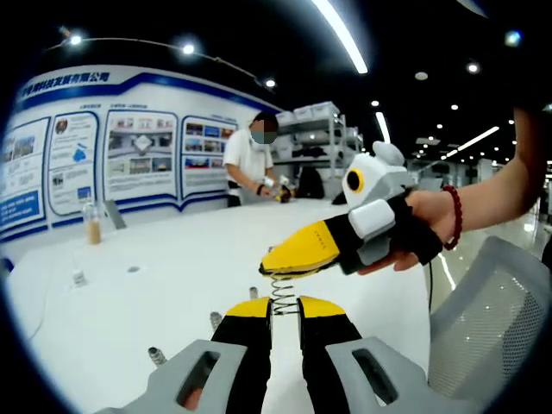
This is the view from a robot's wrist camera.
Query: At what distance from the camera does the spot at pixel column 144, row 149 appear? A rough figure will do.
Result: 1.6 m.
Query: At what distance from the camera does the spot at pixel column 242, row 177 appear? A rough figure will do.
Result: 1.4 m.
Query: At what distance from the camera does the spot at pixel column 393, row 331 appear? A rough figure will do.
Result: 0.2 m.
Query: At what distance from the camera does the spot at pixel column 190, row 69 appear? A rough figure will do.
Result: 1.7 m.
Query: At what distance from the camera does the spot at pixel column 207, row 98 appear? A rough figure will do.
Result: 2.1 m.
